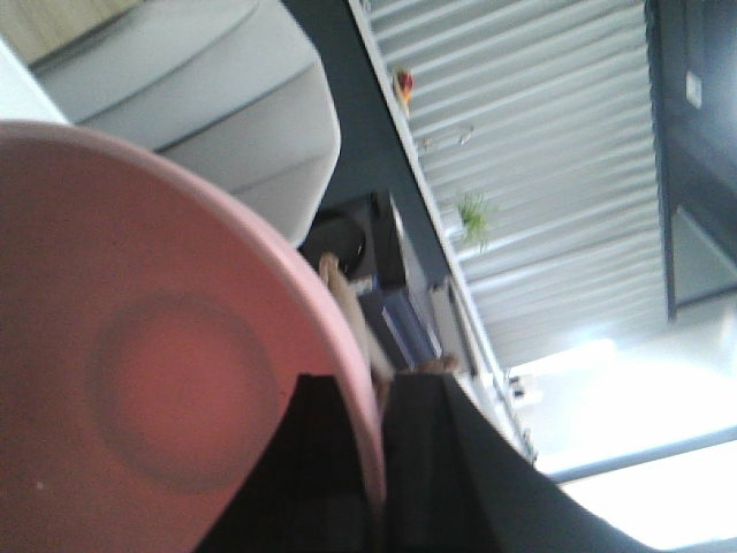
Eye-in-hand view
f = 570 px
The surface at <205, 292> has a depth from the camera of 16.4 centimetres.
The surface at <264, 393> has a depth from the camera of 16.8 centimetres.
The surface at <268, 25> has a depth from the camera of 95.3 centimetres.
